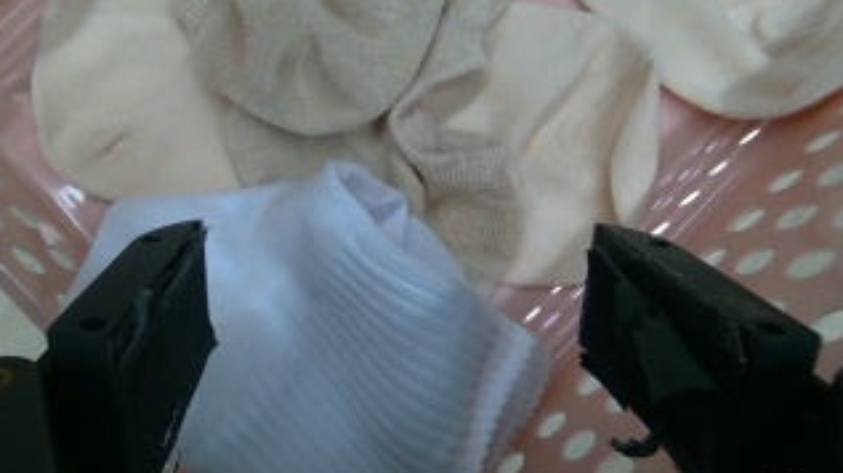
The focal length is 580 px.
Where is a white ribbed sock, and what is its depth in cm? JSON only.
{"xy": [368, 362], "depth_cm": 11.8}
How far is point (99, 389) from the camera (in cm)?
6.6
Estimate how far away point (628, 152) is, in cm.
16.1
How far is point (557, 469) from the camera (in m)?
0.13
